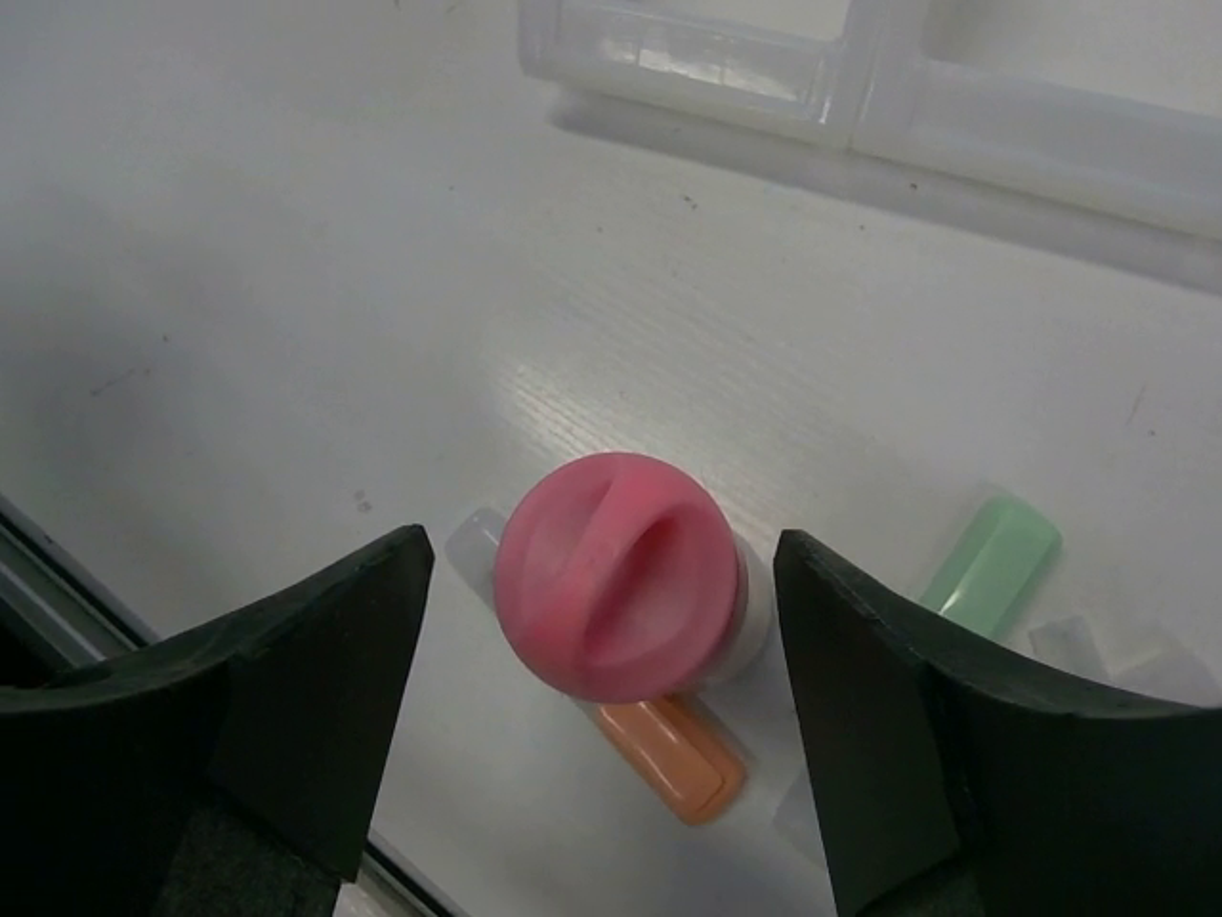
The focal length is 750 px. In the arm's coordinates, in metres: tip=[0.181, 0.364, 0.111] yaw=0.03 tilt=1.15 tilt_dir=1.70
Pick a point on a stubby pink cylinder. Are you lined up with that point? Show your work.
Stubby pink cylinder: at (621, 574)
Going straight down, the gripper lands at: (598, 549)
Gap right in the picture: about 0.013 m
Gap up in the picture: about -0.008 m
Picture right, in the arm's axes = (cos(yaw), sin(yaw)) = (cos(0.03), sin(0.03)) = (1.000, 0.030)
Picture up, in the arm's axes = (-sin(yaw), cos(yaw)) = (-0.030, 1.000)
Move = gap right * picture right + gap up * picture up = 0.013 * (1.000, 0.030) + (-0.008) * (-0.030, 1.000) = (0.013, -0.008) m
New position = tip + move = (0.181, 0.364) + (0.013, -0.008) = (0.194, 0.356) m
Distance to move = sqrt(0.013^2 + (-0.008)^2) = 0.015 m
Lined up (within 0.02 m)? 0.015 < 0.02, so yes
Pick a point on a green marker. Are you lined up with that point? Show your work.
Green marker: at (993, 564)
Going straight down, the gripper lands at: (598, 549)
Gap right in the picture: about 0.094 m
Gap up in the picture: about 0.005 m
Picture right, in the arm's axes = (cos(yaw), sin(yaw)) = (cos(0.03), sin(0.03)) = (1.000, 0.030)
Picture up, in the arm's axes = (-sin(yaw), cos(yaw)) = (-0.030, 1.000)
Move = gap right * picture right + gap up * picture up = 0.094 * (1.000, 0.030) + 0.005 * (-0.030, 1.000) = (0.094, 0.008) m
New position = tip + move = (0.181, 0.364) + (0.094, 0.008) = (0.275, 0.372) m
Distance to move = sqrt(0.094^2 + 0.008^2) = 0.094 m
Lined up (within 0.02 m)? 0.094 >= 0.02, so no
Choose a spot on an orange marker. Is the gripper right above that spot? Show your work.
Orange marker: at (673, 755)
Going straight down, the gripper lands at: (598, 549)
Gap right in the picture: about 0.000 m
Gap up in the picture: about -0.048 m
Picture right, in the arm's axes = (cos(yaw), sin(yaw)) = (cos(0.03), sin(0.03)) = (1.000, 0.030)
Picture up, in the arm's axes = (-sin(yaw), cos(yaw)) = (-0.030, 1.000)
Move = gap right * picture right + gap up * picture up = 0.000 * (1.000, 0.030) + (-0.048) * (-0.030, 1.000) = (0.001, -0.048) m
New position = tip + move = (0.181, 0.364) + (0.001, -0.048) = (0.182, 0.316) m
Distance to move = sqrt(0.001^2 + (-0.048)^2) = 0.048 m
Lined up (within 0.02 m)? 0.048 >= 0.02, so no
